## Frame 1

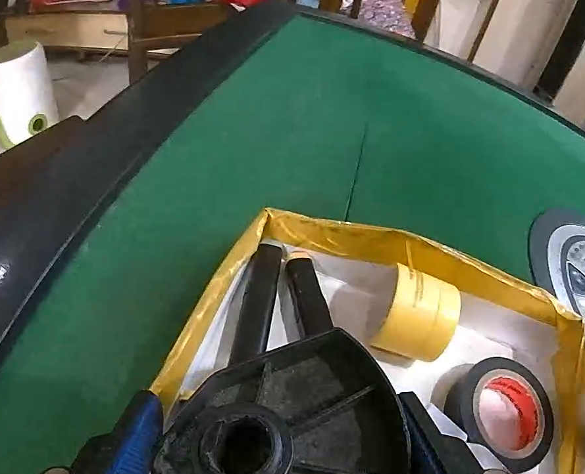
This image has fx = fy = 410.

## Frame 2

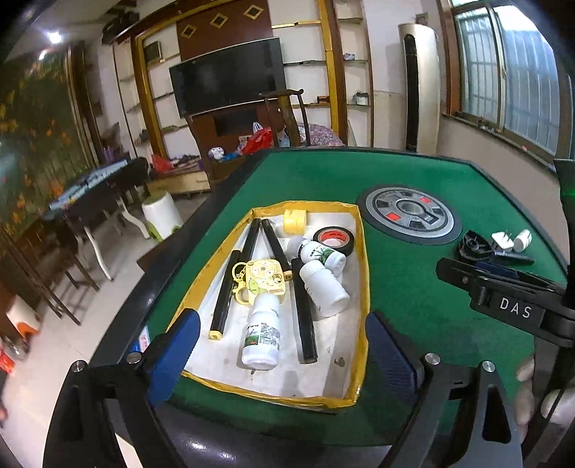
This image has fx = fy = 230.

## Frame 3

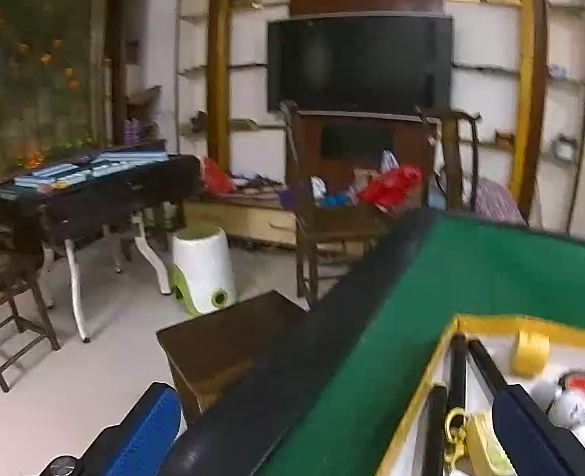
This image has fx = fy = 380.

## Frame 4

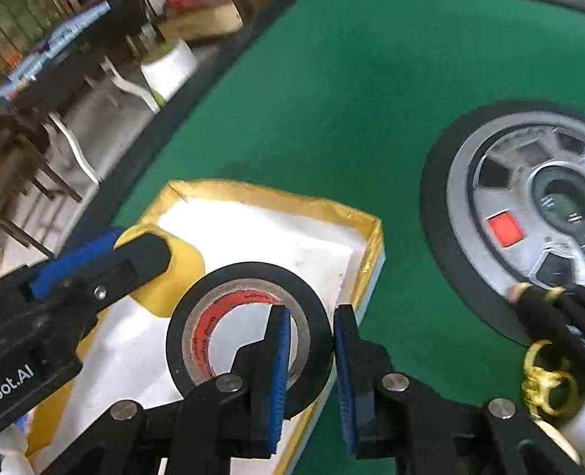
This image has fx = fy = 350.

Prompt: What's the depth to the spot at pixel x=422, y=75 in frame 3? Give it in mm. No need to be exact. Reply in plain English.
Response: Depth: 2065 millimeters.

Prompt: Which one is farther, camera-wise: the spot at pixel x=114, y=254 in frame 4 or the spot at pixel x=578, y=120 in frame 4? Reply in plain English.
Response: It would be the spot at pixel x=578, y=120 in frame 4.

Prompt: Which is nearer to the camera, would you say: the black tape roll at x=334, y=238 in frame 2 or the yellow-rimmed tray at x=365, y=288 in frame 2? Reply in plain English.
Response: The yellow-rimmed tray is nearer the lens.

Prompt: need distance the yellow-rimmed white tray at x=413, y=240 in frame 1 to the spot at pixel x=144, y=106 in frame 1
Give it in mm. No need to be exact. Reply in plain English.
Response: Approximately 229 millimeters.

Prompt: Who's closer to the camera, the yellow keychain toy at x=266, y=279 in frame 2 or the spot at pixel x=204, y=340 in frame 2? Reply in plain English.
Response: The spot at pixel x=204, y=340 in frame 2, I think.

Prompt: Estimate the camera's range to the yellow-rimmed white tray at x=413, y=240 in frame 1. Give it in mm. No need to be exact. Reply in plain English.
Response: That's 178 millimeters.

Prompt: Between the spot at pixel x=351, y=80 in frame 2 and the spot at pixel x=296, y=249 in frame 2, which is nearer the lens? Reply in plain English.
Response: The spot at pixel x=296, y=249 in frame 2 is closer to the camera.

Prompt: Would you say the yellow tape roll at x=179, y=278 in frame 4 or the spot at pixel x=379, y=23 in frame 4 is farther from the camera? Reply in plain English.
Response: That would be the spot at pixel x=379, y=23 in frame 4.

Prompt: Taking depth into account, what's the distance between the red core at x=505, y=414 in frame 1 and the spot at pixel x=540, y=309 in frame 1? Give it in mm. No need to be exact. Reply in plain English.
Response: About 58 millimeters.

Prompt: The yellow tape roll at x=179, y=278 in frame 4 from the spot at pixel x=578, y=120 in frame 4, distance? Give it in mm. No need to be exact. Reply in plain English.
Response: Estimated: 347 millimeters.

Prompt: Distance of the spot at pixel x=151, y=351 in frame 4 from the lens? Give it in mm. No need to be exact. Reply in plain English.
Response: Depth: 230 millimeters.

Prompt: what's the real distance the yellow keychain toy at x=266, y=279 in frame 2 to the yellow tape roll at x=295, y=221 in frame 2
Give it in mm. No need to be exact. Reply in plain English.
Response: About 118 millimeters.

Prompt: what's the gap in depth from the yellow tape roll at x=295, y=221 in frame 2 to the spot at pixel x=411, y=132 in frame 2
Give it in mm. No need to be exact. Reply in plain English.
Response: The spot at pixel x=411, y=132 in frame 2 is farther by 1356 millimeters.

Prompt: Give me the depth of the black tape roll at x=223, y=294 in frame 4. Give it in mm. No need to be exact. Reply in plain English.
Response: It's roughly 139 millimeters from the lens.

